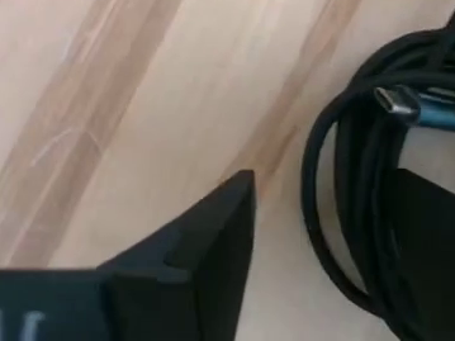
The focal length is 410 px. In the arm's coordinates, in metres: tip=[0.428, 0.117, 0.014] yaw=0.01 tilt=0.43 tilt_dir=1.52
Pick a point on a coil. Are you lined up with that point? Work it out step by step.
Coil: at (344, 189)
Where the gripper would land: (319, 185)
Offset right in the image ≈ 0.006 m
Offset up in the image ≈ -0.001 m
Image right, in the arm's axes = (cos(yaw), sin(yaw)) = (cos(0.01), sin(0.01)) = (1.000, 0.010)
Image up, in the arm's axes = (-sin(yaw), cos(yaw)) = (-0.010, 1.000)
Move = offset right · image right + offset up · image up = 0.006 · (1.000, 0.010) + (-0.001) · (-0.010, 1.000) = (0.006, -0.001) m
New position = tip + move = (0.428, 0.117) + (0.006, -0.001) = (0.434, 0.116) m
Distance to move = √(0.006² + (-0.001)²) = 0.006 m
Lined up (within 0.02 m)? 0.006 < 0.02, so yes
